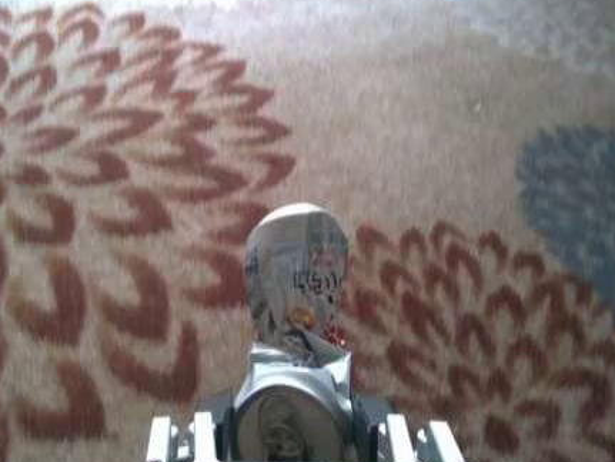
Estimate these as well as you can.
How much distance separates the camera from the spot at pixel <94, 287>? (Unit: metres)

I'd estimate 0.324 metres.

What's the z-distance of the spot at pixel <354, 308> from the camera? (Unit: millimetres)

About 334 millimetres.

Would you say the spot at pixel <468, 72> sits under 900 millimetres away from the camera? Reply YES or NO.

YES

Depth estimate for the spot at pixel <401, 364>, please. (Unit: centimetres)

Roughly 30.8 centimetres.

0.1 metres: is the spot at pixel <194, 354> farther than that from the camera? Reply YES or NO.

YES

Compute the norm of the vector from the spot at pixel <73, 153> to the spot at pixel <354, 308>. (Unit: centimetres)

My estimate is 28.5 centimetres.

